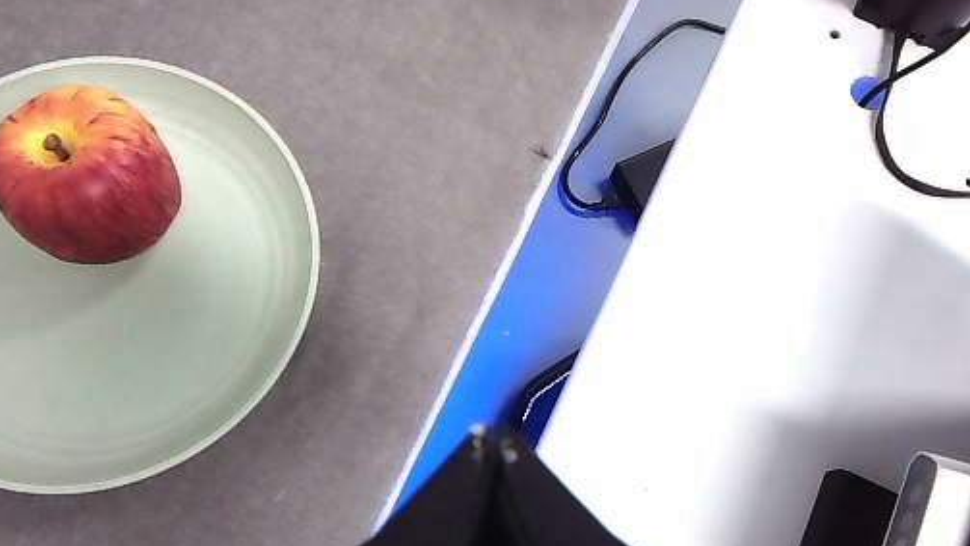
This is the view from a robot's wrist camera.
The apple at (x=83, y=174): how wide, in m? I'd say 0.065 meters.
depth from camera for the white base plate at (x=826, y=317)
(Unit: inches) About 16.9 inches.
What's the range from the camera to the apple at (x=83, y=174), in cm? It's about 33.2 centimeters away.
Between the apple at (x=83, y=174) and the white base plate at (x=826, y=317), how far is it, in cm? About 33.6 centimeters, straight-line.
